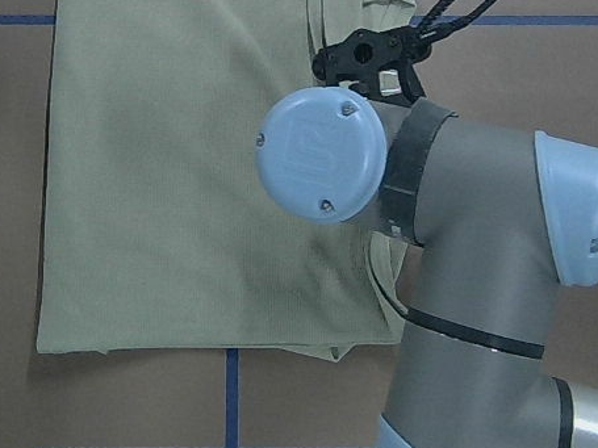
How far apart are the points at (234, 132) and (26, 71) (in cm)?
21.1
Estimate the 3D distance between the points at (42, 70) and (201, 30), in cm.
15.7
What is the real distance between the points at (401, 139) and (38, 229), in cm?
42.5
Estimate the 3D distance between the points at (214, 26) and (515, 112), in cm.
29.6
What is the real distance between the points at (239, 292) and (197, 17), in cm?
27.0
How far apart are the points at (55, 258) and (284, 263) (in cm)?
19.7
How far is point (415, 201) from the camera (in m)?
0.503
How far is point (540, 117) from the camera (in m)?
0.868
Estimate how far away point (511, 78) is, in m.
0.884
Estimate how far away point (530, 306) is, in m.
0.479
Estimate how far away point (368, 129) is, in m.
0.496
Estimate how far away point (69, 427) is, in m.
0.764
